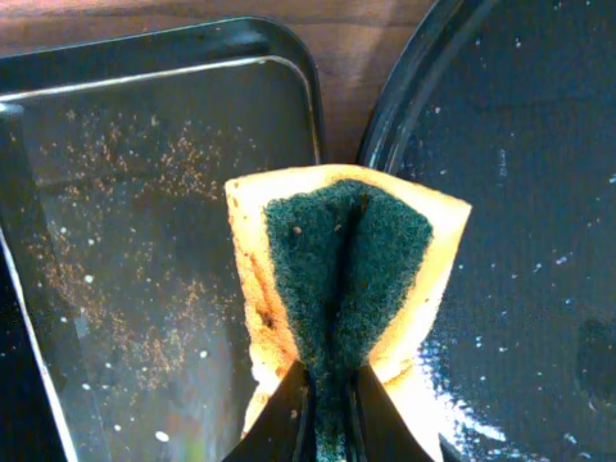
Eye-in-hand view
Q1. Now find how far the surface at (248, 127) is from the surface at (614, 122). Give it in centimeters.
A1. My estimate is 16.2 cm.

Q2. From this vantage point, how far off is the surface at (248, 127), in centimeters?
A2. The surface at (248, 127) sits about 19.7 cm away.

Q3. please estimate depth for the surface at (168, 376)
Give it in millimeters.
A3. It's roughly 234 mm from the lens.

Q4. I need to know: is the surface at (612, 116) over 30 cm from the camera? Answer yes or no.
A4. no

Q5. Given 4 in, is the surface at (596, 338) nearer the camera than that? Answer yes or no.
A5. no

